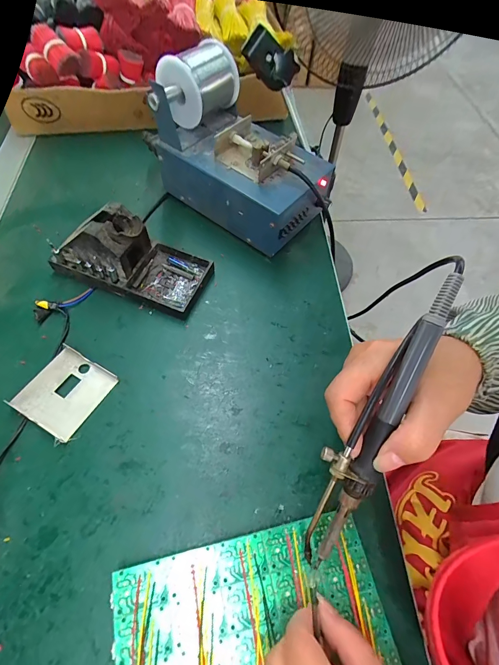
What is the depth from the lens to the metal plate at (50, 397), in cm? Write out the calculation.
Edges: (89, 360), (35, 424)
True size parallel to the image plane ≈ 7.6 cm
Size in the image = sqrt((89 - 35)^2 + (424 - 360)^2) = 84 px
Focal length ≈ 330 px
Distance = focal length * true size / size in the image = 330 * 7.6 / 84 = 29.9 cm
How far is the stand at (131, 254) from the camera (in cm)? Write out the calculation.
Edges: (74, 230), (194, 304)
True size parallel to the image plane ≈ 14.9 cm
Size in the image = sqrt((194 - 74)^2 + (304 - 230)^2) = 141 px
Distance = focal length * true size / size in the image = 330 * 14.9 / 141 = 34.9 cm
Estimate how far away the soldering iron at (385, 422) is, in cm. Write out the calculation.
Edges: (448, 275), (320, 563)
True size parallel to the image plane ≈ 20.0 cm
Size in the image = sqrt((448 - 320)^2 + (563 - 275)^2) = 315 px
Distance = focal length * true size / size in the image = 330 * 20.0 / 315 = 21.0 cm
